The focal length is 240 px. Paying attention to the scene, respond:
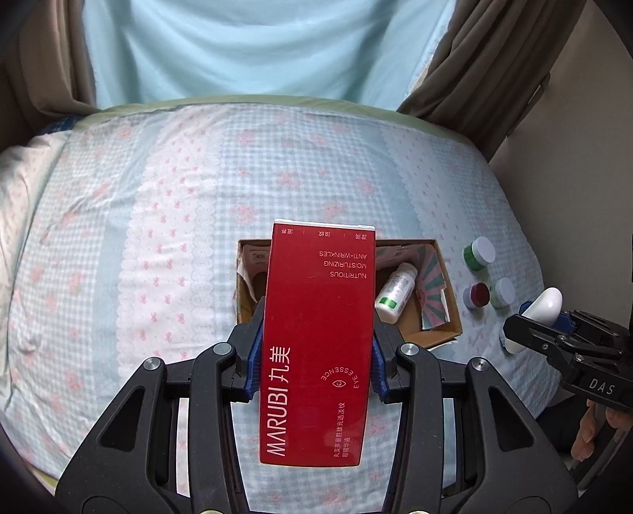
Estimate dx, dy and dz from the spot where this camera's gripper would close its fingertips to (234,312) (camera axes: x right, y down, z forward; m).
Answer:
(-0.127, 0.073, 0.218)

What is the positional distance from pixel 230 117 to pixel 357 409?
0.639 meters

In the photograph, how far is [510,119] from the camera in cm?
67.3

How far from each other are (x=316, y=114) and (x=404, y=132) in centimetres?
27.3

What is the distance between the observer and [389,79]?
0.804m

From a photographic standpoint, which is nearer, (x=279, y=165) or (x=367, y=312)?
(x=367, y=312)

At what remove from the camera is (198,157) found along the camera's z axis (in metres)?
0.463

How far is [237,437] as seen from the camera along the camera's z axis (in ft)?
0.845

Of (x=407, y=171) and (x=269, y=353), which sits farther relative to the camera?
(x=407, y=171)

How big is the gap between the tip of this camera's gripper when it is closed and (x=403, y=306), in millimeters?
288

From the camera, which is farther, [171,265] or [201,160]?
[201,160]

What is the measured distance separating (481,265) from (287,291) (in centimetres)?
54.6

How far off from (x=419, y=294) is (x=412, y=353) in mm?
378

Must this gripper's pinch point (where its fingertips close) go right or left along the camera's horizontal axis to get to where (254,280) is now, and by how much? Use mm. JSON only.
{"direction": "left", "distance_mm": 97}

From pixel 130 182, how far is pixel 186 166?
136 millimetres

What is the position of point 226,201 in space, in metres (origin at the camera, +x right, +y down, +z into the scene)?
(-0.170, -0.076, 0.431)

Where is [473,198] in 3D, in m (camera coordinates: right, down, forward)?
(0.465, -0.130, 0.611)

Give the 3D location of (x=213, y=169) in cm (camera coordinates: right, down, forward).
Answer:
(-21.4, -15.1, 45.7)

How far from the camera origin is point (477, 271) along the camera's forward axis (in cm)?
49.1

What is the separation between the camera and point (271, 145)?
0.518m

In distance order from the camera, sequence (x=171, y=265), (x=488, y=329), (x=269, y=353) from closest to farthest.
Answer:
(x=269, y=353), (x=171, y=265), (x=488, y=329)

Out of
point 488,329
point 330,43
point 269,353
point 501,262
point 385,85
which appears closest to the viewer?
point 269,353

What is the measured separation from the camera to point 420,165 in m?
0.609

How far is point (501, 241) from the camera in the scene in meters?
0.562

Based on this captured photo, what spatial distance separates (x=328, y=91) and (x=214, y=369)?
3.319ft

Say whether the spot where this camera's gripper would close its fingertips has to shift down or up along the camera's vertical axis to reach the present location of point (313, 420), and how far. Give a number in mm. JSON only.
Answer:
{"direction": "down", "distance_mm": 30}

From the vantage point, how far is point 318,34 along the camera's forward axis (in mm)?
612
